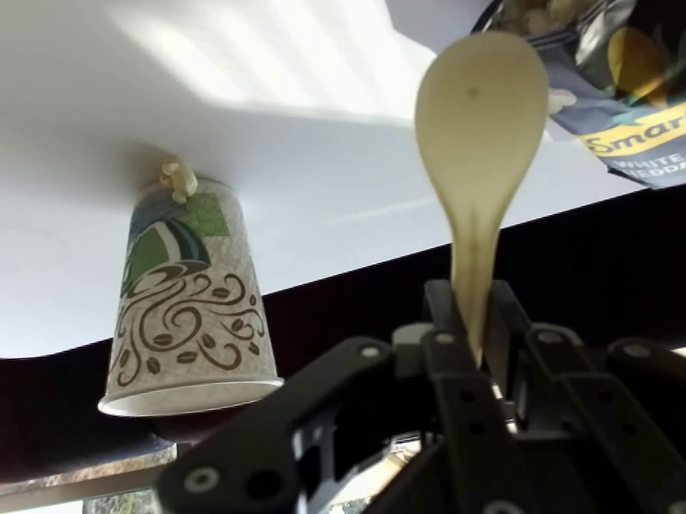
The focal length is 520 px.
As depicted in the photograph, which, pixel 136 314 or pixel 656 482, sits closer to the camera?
pixel 656 482

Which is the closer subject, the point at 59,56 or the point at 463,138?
the point at 463,138

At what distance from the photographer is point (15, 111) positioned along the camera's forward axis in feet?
0.730

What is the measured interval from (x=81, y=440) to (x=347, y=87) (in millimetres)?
1082

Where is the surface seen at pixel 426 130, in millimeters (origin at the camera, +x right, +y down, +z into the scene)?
(23, -35, 142)

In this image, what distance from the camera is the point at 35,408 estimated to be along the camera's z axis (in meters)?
1.101

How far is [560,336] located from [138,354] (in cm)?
18.6

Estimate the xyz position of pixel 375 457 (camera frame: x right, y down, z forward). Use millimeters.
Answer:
(8, 46, 120)

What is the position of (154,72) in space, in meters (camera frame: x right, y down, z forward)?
(-0.074, -0.073, 0.211)

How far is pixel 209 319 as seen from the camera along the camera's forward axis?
0.813 ft

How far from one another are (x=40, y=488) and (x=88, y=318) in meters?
1.141

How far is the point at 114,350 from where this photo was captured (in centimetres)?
25.4

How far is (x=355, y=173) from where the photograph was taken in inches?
11.80

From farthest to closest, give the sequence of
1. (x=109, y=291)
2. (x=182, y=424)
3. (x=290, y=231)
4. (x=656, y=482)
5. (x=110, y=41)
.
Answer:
(x=182, y=424)
(x=109, y=291)
(x=290, y=231)
(x=110, y=41)
(x=656, y=482)

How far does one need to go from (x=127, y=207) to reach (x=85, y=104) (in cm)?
8.9

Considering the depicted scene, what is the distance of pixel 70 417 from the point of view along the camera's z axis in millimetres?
1077

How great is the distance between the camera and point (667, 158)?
9.02 inches

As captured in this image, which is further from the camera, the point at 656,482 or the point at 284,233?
the point at 284,233

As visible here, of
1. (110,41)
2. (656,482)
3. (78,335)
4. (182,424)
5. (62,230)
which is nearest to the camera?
(656,482)

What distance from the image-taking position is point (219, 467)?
3.40 inches

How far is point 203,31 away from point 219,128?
0.058m

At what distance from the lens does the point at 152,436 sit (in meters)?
1.063

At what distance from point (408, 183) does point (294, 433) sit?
0.795ft
